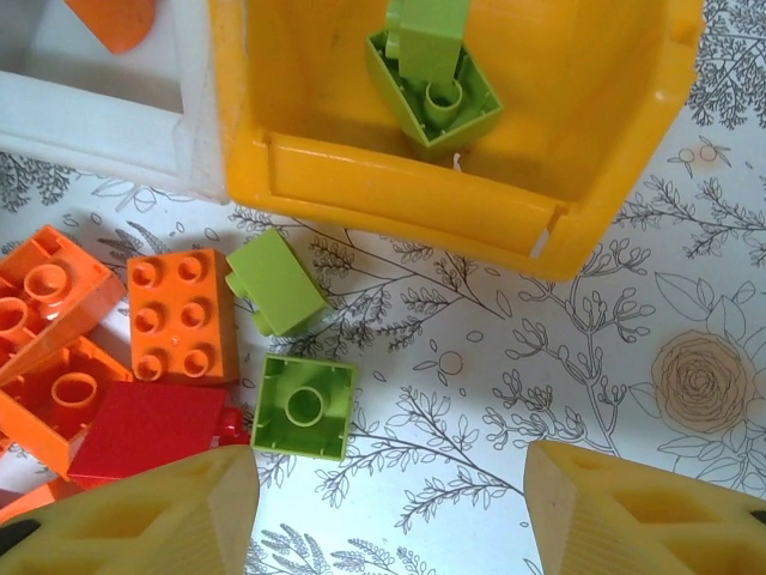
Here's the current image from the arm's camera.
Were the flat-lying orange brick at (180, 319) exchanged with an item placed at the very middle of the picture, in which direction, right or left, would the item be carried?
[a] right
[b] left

[b]

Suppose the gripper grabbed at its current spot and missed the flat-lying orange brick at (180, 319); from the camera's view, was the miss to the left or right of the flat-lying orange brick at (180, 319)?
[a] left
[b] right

[b]

